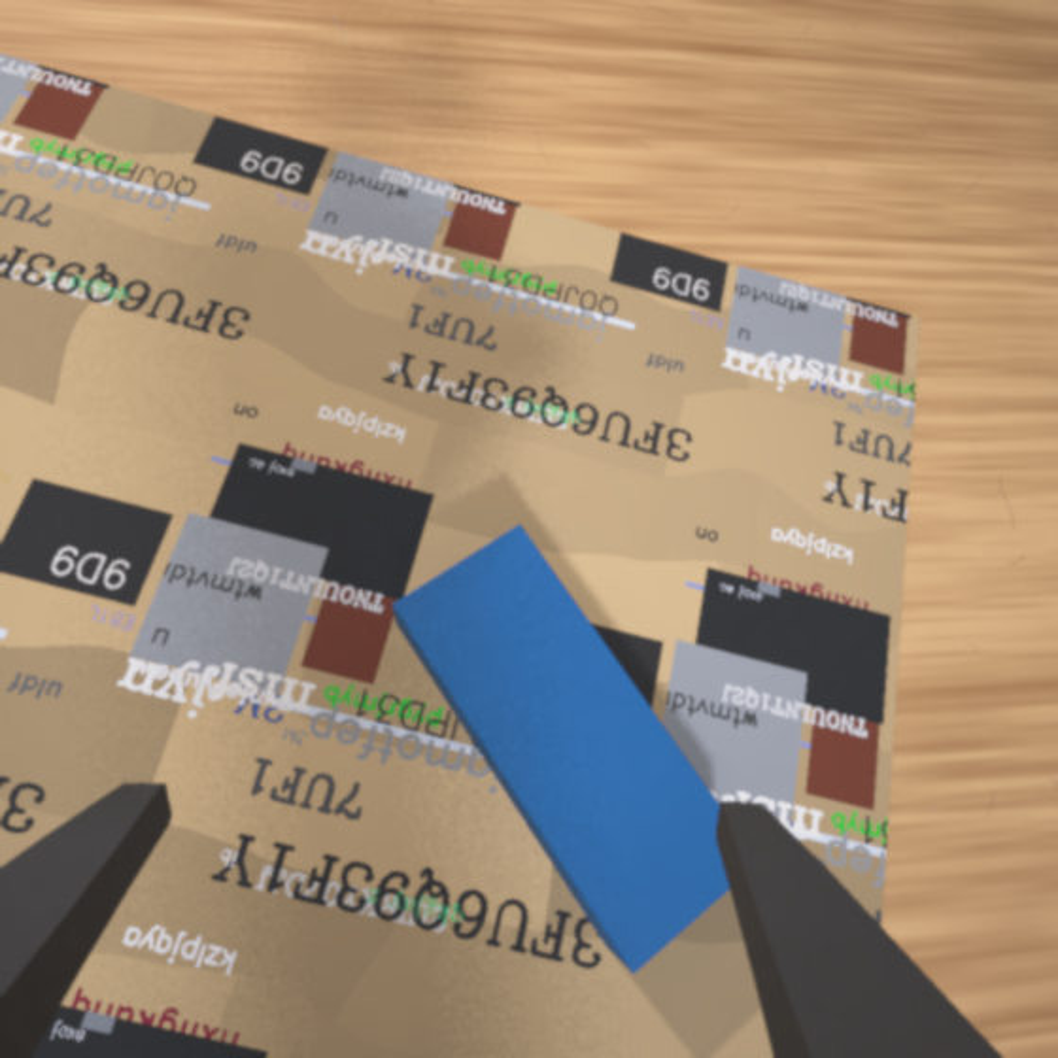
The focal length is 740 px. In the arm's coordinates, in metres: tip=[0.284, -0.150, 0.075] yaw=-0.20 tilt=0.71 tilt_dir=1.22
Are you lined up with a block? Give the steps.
Block: at (571, 743)
Where the gripper would land, going straight down: (434, 784)
Error right in the picture ≈ 0.036 m
Error up in the picture ≈ 0.012 m
Picture right, in the arm's axes = (cos(yaw), sin(yaw)) = (cos(-0.20), sin(-0.20)) = (0.980, -0.199)
Picture up, in the arm's axes = (-sin(yaw), cos(yaw)) = (0.199, 0.980)
Move = error right × picture right + error up × picture up = 0.036 × (0.980, -0.199) + 0.012 × (0.199, 0.980) = (0.038, 0.005) m
Goal = tip + move = (0.284, -0.150) + (0.038, 0.005) = (0.322, -0.145) m
Distance to move = √(0.038² + 0.005²) = 0.038 m
Lined up (within 0.02 m)? 0.038 ≥ 0.02, so no
